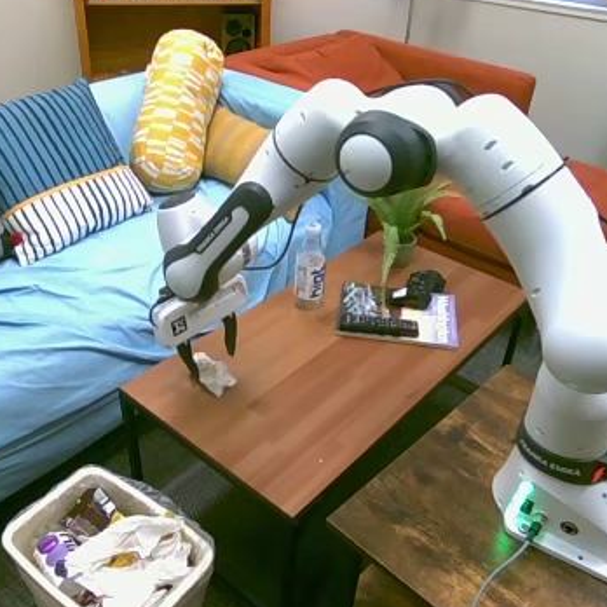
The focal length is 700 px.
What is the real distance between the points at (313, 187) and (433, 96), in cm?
20.3
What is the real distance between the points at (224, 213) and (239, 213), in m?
0.025
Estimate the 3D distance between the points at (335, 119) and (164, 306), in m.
0.490
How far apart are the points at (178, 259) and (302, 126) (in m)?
0.287
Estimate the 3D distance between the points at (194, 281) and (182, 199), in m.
0.167
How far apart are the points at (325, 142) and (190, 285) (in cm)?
31.1
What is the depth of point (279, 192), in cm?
96.1
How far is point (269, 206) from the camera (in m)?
0.964
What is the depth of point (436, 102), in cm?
83.9
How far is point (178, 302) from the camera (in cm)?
122.8
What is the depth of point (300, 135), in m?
0.911
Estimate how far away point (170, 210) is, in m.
1.142
